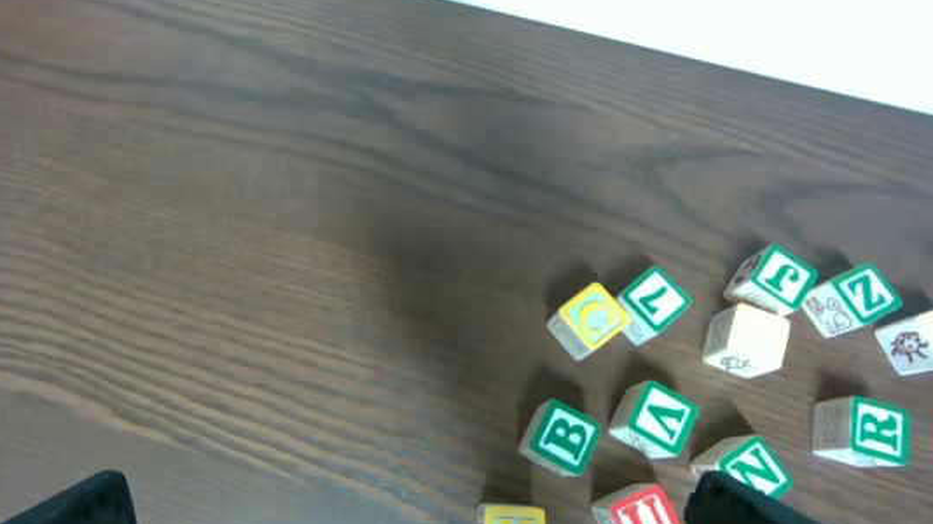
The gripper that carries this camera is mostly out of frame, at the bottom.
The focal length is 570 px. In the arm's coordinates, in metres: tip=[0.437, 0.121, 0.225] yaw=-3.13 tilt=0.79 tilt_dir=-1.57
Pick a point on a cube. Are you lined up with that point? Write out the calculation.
Cube: at (862, 427)
Going straight down, the gripper lands at: (398, 502)
Error right in the image ≈ 0.245 m
Error up in the image ≈ 0.038 m
Image right, in the arm's axes = (cos(yaw), sin(yaw)) = (cos(-3.13), sin(-3.13)) = (-1.000, -0.012)
Image up, in the arm's axes = (-sin(yaw), cos(yaw)) = (0.012, -1.000)
Move = error right × image right + error up × image up = 0.245 × (-1.000, -0.012) + 0.038 × (0.012, -1.000) = (-0.245, -0.041) m
Target = tip + move = (0.437, 0.121) + (-0.245, -0.041) = (0.192, 0.080) m
Length of the move = √((-0.245)² + (-0.041)²) = 0.248 m
Lined up (within 0.02 m)? 0.248 ≥ 0.02, so no
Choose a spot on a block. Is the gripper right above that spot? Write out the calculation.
Block: at (656, 414)
Going straight down, the gripper lands at: (398, 502)
Error right in the image ≈ 0.134 m
Error up in the image ≈ 0.043 m
Image right, in the arm's axes = (cos(yaw), sin(yaw)) = (cos(-3.13), sin(-3.13)) = (-1.000, -0.012)
Image up, in the arm's axes = (-sin(yaw), cos(yaw)) = (0.012, -1.000)
Move = error right × image right + error up × image up = 0.134 × (-1.000, -0.012) + 0.043 × (0.012, -1.000) = (-0.133, -0.045) m
Target = tip + move = (0.437, 0.121) + (-0.133, -0.045) = (0.304, 0.076) m
Length of the move = √((-0.133)² + (-0.045)²) = 0.140 m
Lined up (within 0.02 m)? 0.140 ≥ 0.02, so no
